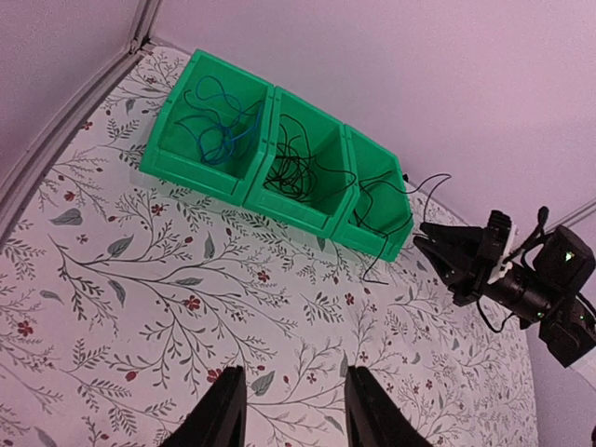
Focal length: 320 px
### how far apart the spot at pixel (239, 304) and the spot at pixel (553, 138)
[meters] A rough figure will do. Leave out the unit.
0.75

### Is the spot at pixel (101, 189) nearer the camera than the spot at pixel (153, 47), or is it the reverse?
spot at pixel (101, 189)

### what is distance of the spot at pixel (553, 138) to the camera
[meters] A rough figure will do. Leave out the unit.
0.55

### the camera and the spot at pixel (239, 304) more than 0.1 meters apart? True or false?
True

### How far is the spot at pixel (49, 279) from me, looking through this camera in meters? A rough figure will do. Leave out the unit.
0.22

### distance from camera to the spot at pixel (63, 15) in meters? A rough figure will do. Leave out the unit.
0.22

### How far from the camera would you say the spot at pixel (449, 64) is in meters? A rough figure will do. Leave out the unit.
0.48

